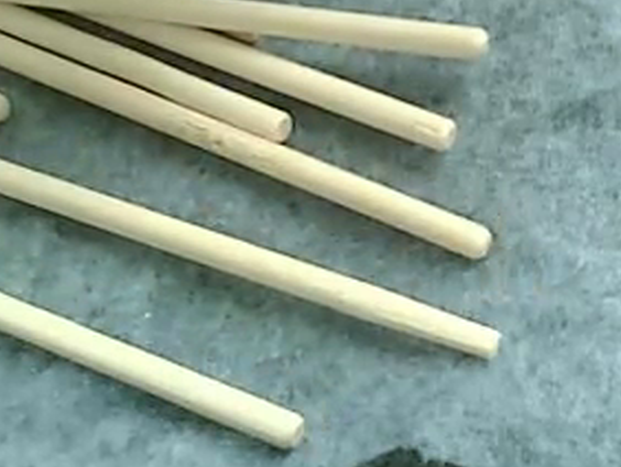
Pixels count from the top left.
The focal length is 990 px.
> 35 cm — is the point at 9,448 closer than that to the camera?
Yes
> Between the point at 291,421 and the point at 186,122, what's the distance? In centimeters, please.
It comes to 5.7 cm.
> does the point at 102,53 exceed 10 cm in distance from the camera
Yes
> How far back from the lens is the point at 360,106? In centimeters, please.
About 17.2 cm from the camera.
